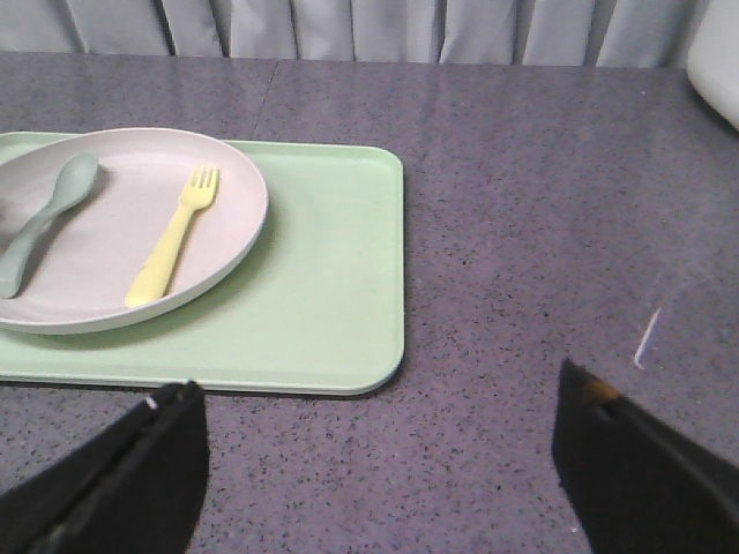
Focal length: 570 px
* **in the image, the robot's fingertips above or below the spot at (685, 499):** above
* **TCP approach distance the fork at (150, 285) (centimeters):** 25.9
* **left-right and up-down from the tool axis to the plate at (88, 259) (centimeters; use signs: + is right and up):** -20.3, -6.9
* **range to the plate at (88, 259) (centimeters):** 40.8
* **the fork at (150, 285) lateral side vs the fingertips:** left
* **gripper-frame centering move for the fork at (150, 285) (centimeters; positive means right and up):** -15.1, -7.9
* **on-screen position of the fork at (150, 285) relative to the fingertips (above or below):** above
